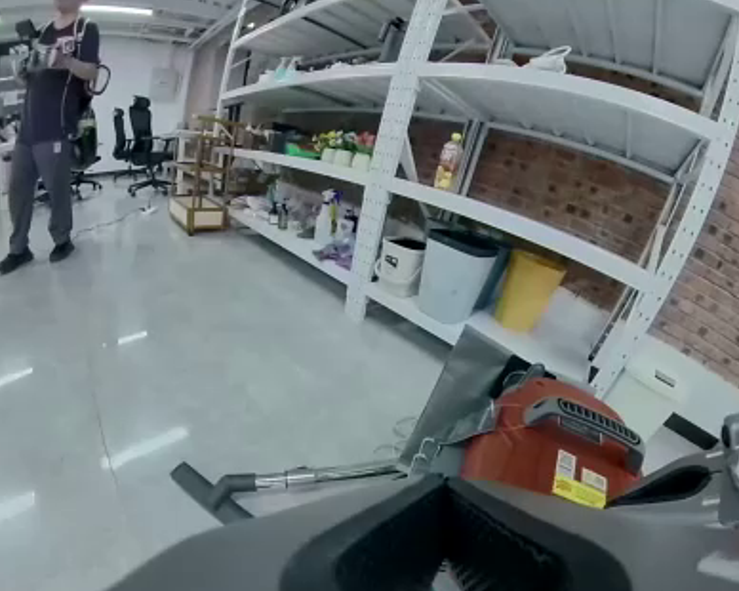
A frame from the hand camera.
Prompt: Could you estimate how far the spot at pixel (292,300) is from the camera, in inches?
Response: 54 inches

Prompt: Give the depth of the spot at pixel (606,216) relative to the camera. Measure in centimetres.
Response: 101 centimetres

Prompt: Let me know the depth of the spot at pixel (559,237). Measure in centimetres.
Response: 65 centimetres

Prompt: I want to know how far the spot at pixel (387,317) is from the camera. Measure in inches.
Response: 54 inches

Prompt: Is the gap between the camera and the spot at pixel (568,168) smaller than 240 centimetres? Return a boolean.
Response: true

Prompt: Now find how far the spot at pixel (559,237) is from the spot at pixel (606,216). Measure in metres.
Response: 0.69 metres

